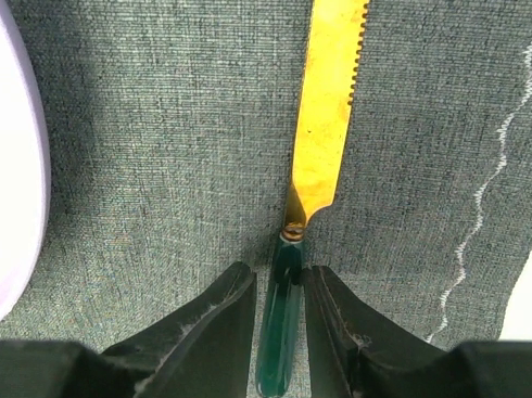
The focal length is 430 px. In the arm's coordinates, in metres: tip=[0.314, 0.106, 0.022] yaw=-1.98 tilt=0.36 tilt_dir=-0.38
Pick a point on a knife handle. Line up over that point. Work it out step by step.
Knife handle: at (282, 304)
Going straight down, the gripper lands at: (278, 273)
Gap right in the picture: about 0.001 m
Gap up in the picture: about -0.013 m
Picture right, in the arm's axes = (cos(yaw), sin(yaw)) = (cos(-1.98), sin(-1.98)) = (-0.398, -0.917)
Picture up, in the arm's axes = (-sin(yaw), cos(yaw)) = (0.917, -0.398)
Move = gap right * picture right + gap up * picture up = 0.001 * (-0.398, -0.917) + (-0.013) * (0.917, -0.398) = (-0.012, 0.004) m
Goal = tip + move = (0.314, 0.106) + (-0.012, 0.004) = (0.302, 0.110) m
Length of the move = sqrt((-0.012)^2 + 0.004^2) = 0.013 m
Lined up already (within 0.02 m)? 0.013 < 0.02, so yes
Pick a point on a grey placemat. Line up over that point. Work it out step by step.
Grey placemat: at (169, 63)
Going straight down, the gripper lands at: (278, 273)
Gap right in the picture: about -0.031 m
Gap up in the picture: about 0.069 m
Picture right, in the arm's axes = (cos(yaw), sin(yaw)) = (cos(-1.98), sin(-1.98)) = (-0.398, -0.917)
Picture up, in the arm's axes = (-sin(yaw), cos(yaw)) = (0.917, -0.398)
Move = gap right * picture right + gap up * picture up = -0.031 * (-0.398, -0.917) + 0.069 * (0.917, -0.398) = (0.076, 0.001) m
Goal = tip + move = (0.314, 0.106) + (0.076, 0.001) = (0.390, 0.107) m
Length of the move = sqrt(0.076^2 + 0.001^2) = 0.076 m
Lined up already (within 0.02 m)? 0.076 >= 0.02, so no
